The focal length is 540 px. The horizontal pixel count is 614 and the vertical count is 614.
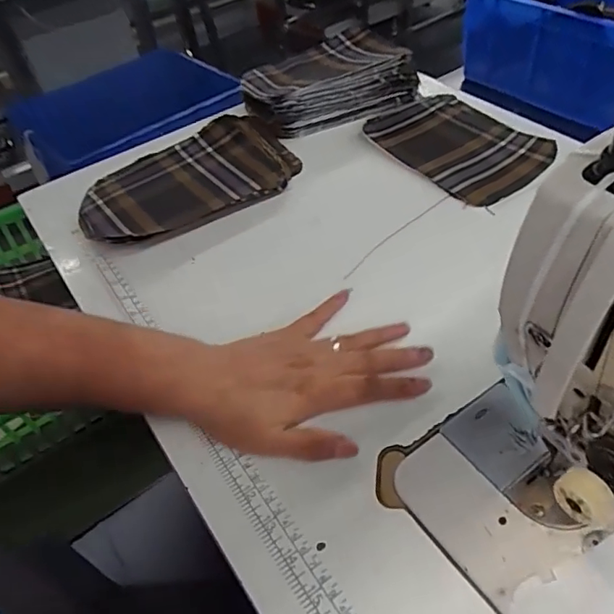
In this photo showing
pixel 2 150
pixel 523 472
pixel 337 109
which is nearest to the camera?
pixel 523 472

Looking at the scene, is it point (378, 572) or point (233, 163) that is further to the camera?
point (233, 163)

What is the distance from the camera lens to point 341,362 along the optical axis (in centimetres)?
39.7

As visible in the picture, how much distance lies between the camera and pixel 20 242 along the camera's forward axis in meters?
0.810

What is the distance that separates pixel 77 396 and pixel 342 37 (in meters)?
0.584

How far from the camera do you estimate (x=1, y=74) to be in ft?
7.315

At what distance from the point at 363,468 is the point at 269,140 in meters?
0.419

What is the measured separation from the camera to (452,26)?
2.261 m

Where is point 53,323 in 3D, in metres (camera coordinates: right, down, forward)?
(-0.173, 0.011, 0.369)

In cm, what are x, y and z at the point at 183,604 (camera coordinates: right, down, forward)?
(-9.7, 23.4, 42.6)

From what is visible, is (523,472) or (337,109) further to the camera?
(337,109)

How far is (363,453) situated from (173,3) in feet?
8.077

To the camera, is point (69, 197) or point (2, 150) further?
point (2, 150)

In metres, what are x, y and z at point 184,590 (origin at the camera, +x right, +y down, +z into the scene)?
(-0.099, 0.228, 0.436)

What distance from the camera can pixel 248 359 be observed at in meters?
0.382

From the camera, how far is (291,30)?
7.613 ft

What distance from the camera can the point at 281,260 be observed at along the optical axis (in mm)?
524

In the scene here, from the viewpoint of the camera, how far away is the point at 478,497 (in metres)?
0.339

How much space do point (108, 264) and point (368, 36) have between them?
1.564 ft

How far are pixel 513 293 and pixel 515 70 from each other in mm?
1166

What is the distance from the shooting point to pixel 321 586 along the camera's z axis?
1.023 feet

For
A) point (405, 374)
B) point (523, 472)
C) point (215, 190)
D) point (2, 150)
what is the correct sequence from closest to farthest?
1. point (523, 472)
2. point (405, 374)
3. point (215, 190)
4. point (2, 150)
